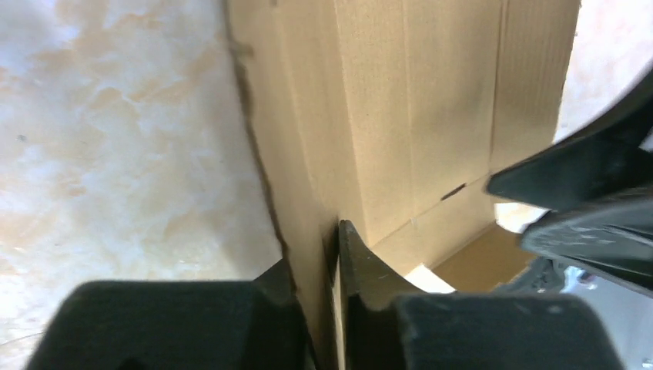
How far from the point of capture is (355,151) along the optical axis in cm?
22.0

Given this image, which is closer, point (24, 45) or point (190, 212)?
point (24, 45)

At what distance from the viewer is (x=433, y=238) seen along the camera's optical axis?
0.282m

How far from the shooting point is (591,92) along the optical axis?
0.381 m

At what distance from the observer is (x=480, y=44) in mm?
251

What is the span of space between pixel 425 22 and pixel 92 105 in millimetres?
199

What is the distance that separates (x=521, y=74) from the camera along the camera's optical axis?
263mm

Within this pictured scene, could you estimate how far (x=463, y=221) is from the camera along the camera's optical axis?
29.8 cm

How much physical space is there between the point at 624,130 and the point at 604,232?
78 millimetres

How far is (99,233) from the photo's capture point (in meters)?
0.160

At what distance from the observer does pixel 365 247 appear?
11.3 centimetres

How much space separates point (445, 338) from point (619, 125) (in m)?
0.226

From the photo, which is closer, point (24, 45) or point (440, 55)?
point (24, 45)

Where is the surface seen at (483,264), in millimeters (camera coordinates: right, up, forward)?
(129, -68, 282)

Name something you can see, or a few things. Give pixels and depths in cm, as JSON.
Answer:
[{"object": "paper box", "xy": [431, 108], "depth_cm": 24.6}]

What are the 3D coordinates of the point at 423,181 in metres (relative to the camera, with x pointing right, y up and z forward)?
(0.071, 0.003, 0.261)

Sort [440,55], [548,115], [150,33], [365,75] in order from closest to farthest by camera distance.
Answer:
[150,33]
[365,75]
[440,55]
[548,115]

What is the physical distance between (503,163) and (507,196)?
10.0 centimetres
